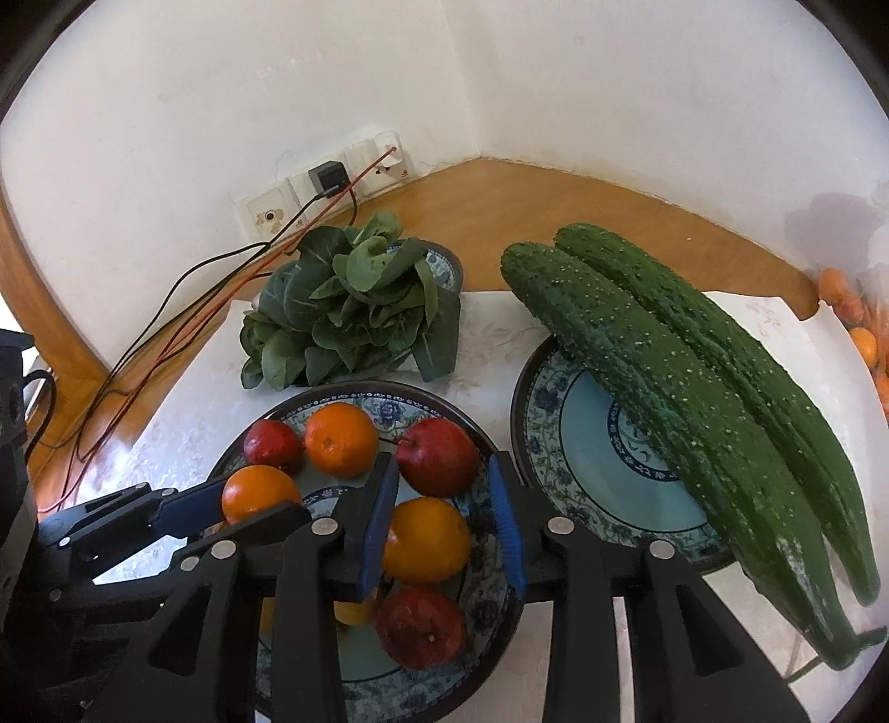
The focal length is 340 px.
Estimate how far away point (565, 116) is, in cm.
34.0
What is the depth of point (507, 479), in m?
0.100
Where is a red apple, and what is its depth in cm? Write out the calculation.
Pixel: (439, 465)
Endpoints: (409, 429), (468, 489)
Apparent size = sqrt((468 - 409)^2 + (489 - 429)^2) = 84 px
True size: about 3.2 cm
Distance = focal length * true size / apparent size = 340 * 3.2 / 84 = 13.0 cm
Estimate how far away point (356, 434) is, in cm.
14.4
